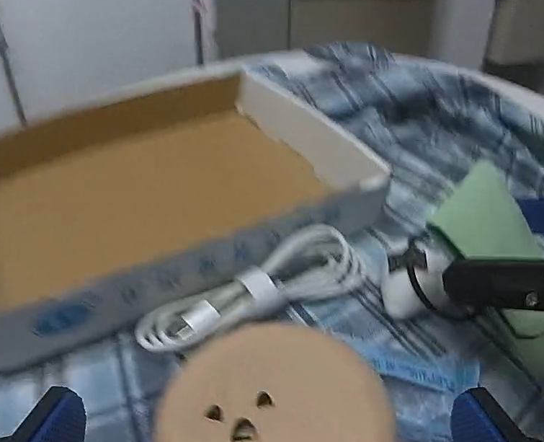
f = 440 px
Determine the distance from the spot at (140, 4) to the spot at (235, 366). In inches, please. ~54in
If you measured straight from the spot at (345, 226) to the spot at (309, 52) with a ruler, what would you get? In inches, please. ~15in
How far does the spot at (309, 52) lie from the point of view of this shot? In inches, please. ~22in
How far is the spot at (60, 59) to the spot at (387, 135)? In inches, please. ~47in
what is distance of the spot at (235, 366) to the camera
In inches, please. ~6in
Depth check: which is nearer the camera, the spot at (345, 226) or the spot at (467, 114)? the spot at (345, 226)
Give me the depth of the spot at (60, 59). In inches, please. ~47in
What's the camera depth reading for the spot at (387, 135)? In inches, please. ~14in
